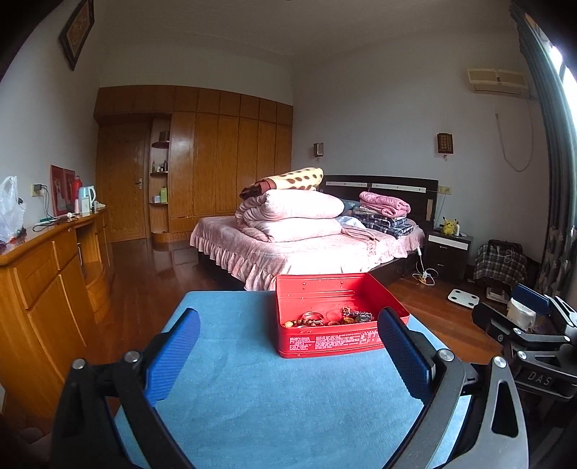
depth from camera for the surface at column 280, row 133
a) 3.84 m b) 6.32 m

a

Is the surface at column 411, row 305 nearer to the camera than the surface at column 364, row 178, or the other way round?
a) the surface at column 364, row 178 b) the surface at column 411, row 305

b

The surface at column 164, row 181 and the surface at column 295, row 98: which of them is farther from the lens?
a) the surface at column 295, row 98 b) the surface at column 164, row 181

a

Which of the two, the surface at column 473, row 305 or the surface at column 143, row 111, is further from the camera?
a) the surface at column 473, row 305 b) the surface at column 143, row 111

b

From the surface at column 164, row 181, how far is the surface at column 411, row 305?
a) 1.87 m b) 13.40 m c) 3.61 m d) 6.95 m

c

